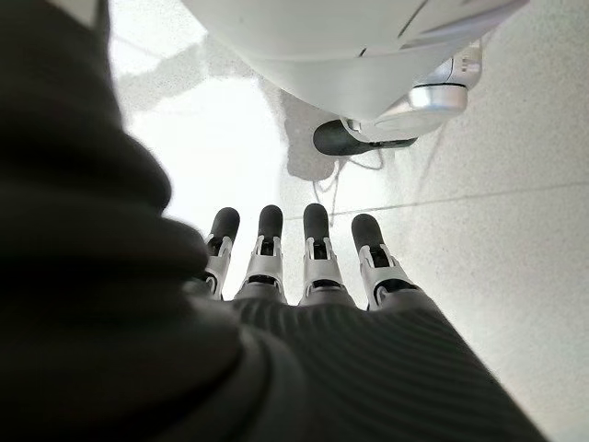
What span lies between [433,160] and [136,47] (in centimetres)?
64.4

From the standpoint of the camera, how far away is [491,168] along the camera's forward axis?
519 millimetres

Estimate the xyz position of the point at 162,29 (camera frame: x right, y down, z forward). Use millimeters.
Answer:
(-223, -397, 558)

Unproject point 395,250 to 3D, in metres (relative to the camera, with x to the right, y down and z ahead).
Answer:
(0.253, 0.057, 0.560)

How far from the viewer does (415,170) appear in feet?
1.743

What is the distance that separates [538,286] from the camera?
1.762ft

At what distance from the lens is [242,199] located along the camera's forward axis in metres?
0.592

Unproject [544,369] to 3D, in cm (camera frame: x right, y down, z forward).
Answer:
(57.8, 31.0, 56.3)

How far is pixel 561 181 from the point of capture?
19.97 inches

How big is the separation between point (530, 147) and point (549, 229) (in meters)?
0.165

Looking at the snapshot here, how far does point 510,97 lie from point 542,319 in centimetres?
44.4

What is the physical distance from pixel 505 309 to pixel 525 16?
0.546 m

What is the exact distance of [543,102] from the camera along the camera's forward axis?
48.9 cm

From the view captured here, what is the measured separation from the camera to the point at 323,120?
1.767ft

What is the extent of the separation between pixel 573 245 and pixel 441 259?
9.86 inches

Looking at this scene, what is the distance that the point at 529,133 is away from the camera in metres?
0.502

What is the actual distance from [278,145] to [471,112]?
0.365 metres

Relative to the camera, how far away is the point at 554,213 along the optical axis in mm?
519
